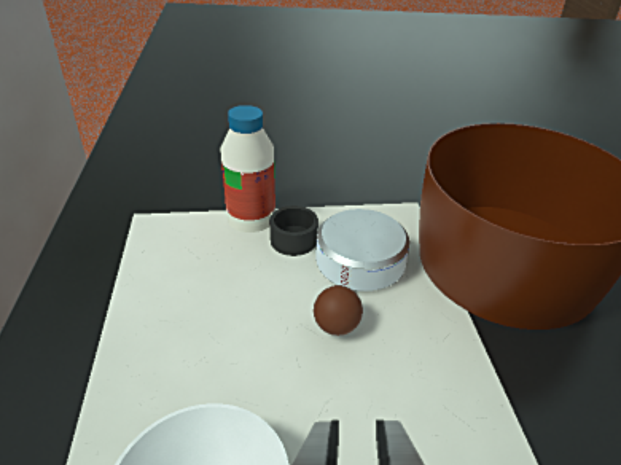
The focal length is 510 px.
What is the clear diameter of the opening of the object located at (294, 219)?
About 3.8 cm

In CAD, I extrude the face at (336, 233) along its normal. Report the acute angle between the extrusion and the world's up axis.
About 0 deg

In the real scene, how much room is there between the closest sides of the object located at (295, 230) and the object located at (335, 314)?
About 7.4 cm

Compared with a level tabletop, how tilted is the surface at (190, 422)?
About 57 deg

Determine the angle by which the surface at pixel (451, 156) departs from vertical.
About 2 deg

